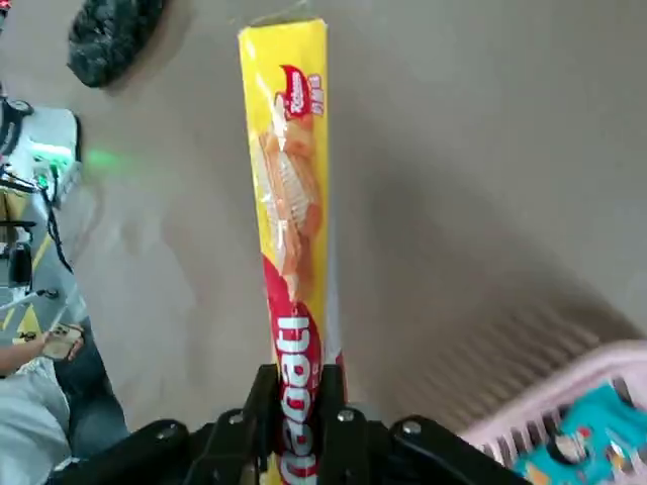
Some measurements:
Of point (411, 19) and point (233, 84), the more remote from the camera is point (233, 84).
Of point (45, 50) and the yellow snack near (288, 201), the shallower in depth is the yellow snack near (288, 201).
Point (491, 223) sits 16 in from the camera.
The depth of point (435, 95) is 18 in.
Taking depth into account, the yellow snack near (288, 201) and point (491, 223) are 14 in apart.
